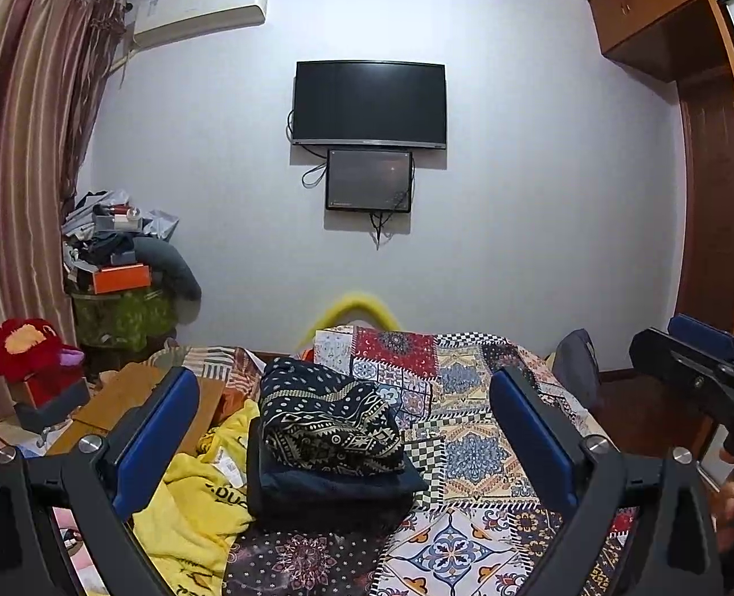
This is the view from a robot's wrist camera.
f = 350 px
Q: whats closer to the camera the surface at (274, 25) or the surface at (564, 315)
Return JSON.
A: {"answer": "surface at (274, 25)"}
Q: the depth at the dark wall television at (369, 103)? Measure in m. Return JSON.
A: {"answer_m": 1.43}
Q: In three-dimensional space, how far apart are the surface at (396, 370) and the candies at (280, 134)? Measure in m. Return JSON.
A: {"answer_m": null}
Q: At what distance from the camera does the surface at (583, 401) appear? Measure in m. Return JSON.
A: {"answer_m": 1.48}
